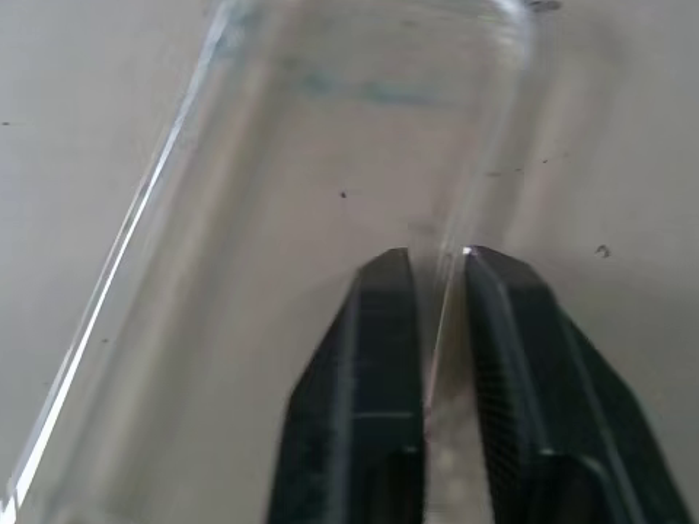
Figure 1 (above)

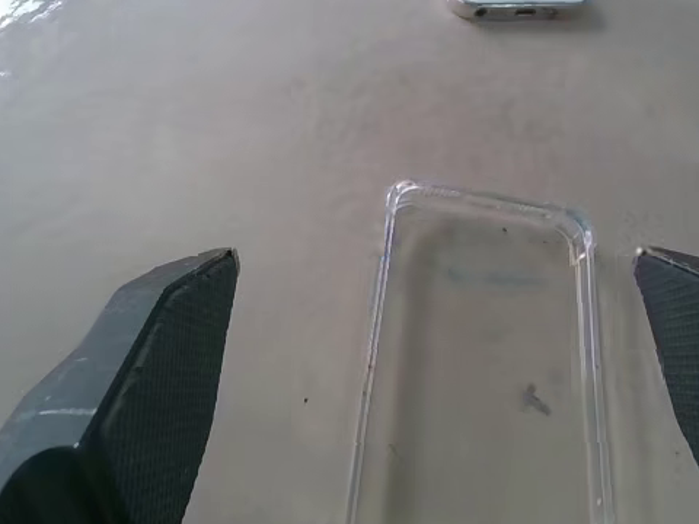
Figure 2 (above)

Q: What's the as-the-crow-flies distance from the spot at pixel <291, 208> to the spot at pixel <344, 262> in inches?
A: The distance is about 0.9in.
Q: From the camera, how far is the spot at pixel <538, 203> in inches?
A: About 6.7in.
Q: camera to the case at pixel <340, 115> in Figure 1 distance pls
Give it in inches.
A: That's 4.4in.
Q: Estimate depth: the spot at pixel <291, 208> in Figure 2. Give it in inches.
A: Looks like 6.4in.
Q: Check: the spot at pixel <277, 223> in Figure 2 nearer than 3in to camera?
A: Nope
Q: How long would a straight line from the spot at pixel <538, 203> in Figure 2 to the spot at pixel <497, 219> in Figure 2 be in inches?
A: Straight line: 0.6in.
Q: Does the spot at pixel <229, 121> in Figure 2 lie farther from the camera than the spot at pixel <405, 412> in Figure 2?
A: Yep
